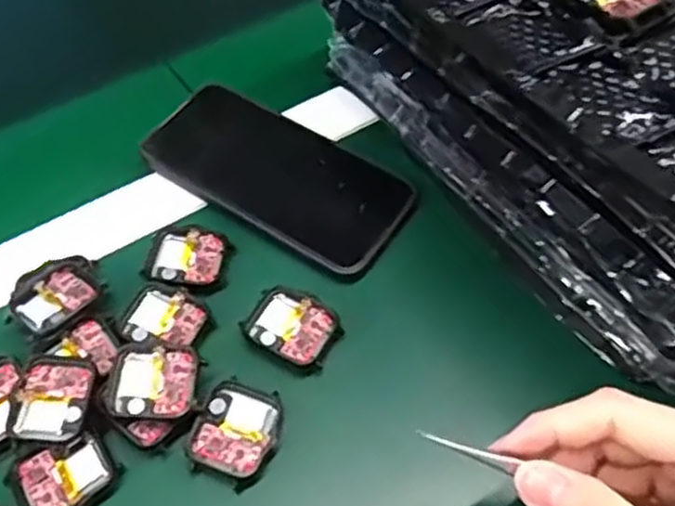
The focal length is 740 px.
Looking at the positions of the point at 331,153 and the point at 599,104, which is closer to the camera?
the point at 599,104

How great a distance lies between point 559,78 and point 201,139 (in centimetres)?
20.8

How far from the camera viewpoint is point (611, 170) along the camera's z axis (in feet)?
1.001

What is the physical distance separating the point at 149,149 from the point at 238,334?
13.3 centimetres

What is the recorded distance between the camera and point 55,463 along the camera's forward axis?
34.9 centimetres

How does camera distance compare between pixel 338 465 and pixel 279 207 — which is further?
pixel 279 207

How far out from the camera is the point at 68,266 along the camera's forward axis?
0.402 meters

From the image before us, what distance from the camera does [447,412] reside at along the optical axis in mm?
381

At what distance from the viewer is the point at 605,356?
390 mm

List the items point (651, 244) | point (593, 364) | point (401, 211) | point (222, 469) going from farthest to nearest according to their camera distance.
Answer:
1. point (401, 211)
2. point (593, 364)
3. point (222, 469)
4. point (651, 244)

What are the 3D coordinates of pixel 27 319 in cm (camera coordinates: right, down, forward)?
(-16.0, 3.4, 37.8)

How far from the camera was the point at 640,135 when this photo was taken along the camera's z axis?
0.315 meters

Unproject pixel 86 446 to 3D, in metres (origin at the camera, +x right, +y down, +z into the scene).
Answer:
(-0.119, 0.090, 0.354)

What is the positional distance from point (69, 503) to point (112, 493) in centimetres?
2.0

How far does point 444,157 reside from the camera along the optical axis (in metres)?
0.424

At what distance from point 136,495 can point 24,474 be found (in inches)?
2.10

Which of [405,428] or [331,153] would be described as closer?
[405,428]

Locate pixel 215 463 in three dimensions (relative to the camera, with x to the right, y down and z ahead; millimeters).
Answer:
(-57, 96, 350)

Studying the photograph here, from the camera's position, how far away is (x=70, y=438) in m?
0.347

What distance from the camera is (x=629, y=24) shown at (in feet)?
1.147

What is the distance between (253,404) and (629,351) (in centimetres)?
18.5

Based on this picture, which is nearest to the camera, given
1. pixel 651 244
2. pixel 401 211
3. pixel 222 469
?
pixel 651 244

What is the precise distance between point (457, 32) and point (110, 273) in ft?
0.734
